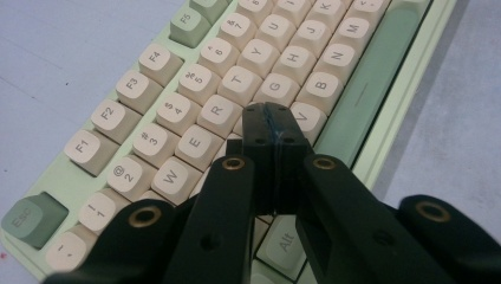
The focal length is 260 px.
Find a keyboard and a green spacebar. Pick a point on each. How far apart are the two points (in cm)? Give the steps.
Keyboard: at (326, 57), depth ~ 12.5 cm
Green spacebar: at (346, 127), depth ~ 11.1 cm
Offset in the image plane ~ 3.5 cm
Depth offset = 12.5 - 11.1 = 1.4 cm
Straight-line distance = sqrt(offset in the image plane**2 + depth offset**2) = sqrt(3.5**2 + 1.4**2) = 3.8 cm
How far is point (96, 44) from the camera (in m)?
0.207
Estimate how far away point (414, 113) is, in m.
0.137
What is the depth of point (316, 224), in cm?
7.8
